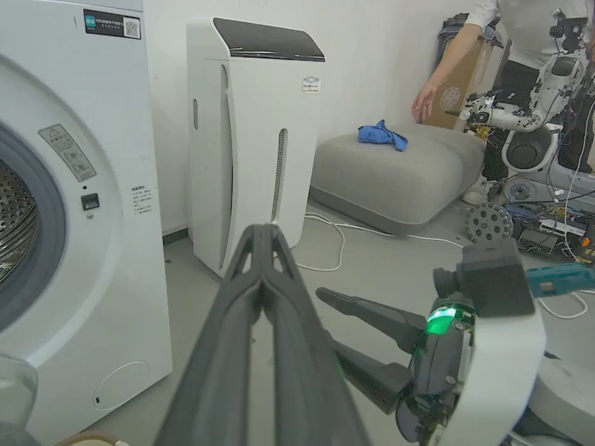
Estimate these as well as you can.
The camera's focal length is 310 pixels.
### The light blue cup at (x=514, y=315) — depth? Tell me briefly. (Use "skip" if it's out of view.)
skip

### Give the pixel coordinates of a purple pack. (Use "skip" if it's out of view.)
skip

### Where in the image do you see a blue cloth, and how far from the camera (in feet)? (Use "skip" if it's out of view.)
(x=383, y=134), 4.7 feet

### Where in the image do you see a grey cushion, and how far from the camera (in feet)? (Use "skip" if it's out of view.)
(x=401, y=173), 4.1 feet

